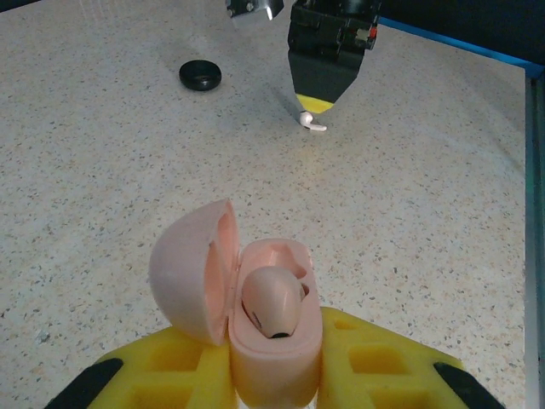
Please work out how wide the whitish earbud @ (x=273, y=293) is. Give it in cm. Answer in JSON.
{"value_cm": 1.3}

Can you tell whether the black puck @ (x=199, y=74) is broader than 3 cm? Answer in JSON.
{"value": true}

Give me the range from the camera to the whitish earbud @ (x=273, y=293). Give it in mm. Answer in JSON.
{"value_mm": 67}

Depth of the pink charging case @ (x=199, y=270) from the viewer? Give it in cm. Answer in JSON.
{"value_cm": 6.2}

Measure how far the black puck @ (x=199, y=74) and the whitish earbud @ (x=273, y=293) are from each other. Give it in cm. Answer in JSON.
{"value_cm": 36.5}

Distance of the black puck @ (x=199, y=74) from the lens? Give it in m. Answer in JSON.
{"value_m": 0.380}

